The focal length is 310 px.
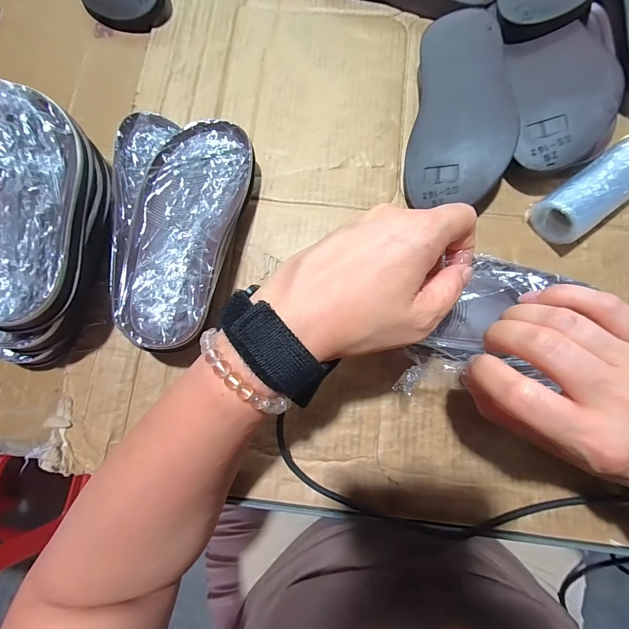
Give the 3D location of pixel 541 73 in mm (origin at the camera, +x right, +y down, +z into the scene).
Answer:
(196, -210, 267)

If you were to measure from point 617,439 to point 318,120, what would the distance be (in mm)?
325

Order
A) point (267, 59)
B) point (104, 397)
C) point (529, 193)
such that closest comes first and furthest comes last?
1. point (104, 397)
2. point (529, 193)
3. point (267, 59)

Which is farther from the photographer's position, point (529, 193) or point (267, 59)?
point (267, 59)

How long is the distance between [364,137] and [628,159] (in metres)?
0.213

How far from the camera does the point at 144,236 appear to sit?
0.797 feet

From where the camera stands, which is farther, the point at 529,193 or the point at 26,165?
the point at 529,193

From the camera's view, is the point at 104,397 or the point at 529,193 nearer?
the point at 104,397

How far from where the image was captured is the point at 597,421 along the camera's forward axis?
0.475 ft

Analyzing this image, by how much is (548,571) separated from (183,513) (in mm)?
427

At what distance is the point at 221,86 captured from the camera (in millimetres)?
316

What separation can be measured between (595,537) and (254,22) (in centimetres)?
55.9

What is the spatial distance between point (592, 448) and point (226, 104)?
38.4 centimetres

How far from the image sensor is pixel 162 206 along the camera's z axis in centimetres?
24.9

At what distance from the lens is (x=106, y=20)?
30.6 centimetres

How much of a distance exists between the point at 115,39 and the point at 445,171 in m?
0.356

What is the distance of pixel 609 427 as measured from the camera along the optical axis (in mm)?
143

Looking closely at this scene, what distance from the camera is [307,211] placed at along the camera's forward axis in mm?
288

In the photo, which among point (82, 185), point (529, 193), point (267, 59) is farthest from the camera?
point (267, 59)

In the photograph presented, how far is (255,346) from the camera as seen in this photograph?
5.78 inches

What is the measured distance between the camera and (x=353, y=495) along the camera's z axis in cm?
24.9

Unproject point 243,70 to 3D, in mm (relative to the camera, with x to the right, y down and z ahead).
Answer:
(-75, -259, 321)

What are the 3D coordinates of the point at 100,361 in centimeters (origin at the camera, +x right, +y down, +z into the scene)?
(-17.7, 3.8, 25.9)
